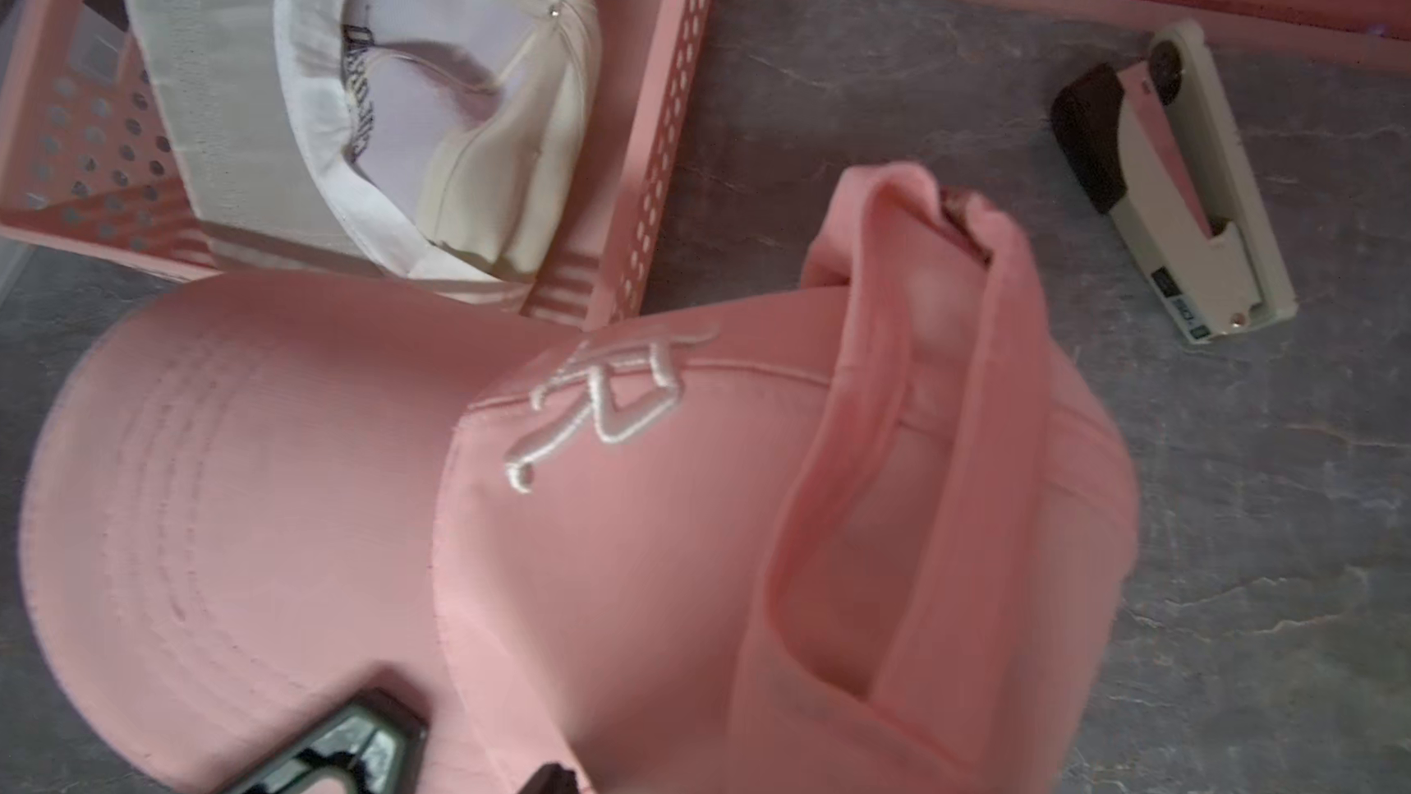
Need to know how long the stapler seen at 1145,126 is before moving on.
13.7 centimetres
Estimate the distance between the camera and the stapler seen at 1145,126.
28.1 centimetres
